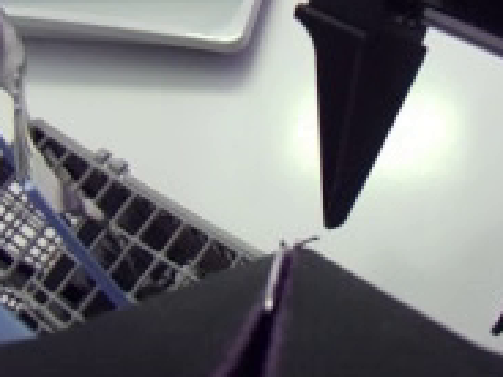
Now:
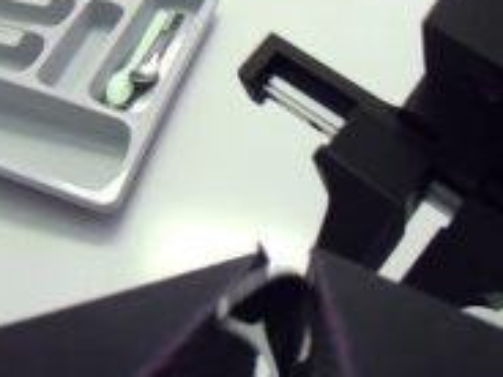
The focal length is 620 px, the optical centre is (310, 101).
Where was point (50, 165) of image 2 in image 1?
[166, 19]
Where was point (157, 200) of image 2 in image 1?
[288, 29]
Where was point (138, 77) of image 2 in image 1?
out of view
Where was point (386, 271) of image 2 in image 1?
out of view
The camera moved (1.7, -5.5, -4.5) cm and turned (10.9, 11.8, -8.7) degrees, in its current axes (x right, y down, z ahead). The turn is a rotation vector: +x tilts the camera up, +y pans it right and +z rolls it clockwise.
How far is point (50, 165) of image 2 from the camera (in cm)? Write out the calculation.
Match in image 1: (166, 19)
Lens distortion: too large to triangulate
Depth ≈ 49.7 cm
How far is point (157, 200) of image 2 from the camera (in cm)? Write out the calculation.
Match in image 1: (288, 29)
Lens distortion: small
Without the rotation = (288, 29) rotated by (-10.9, -11.8, 8.7) degrees = (160, 134)
Disparity in y = 134 - 200 = -66 px
Pixels from centre = 134 - 101 = 33 px
Depth = (focal length × move down - pixels from centre × move ahead) / disparity = (620 × (-5.5) - 33 × (-4.5)) / (-66) = (-3410 - (-148.5)) / (-66) = -3261.5 / (-66) = 49.4 cm
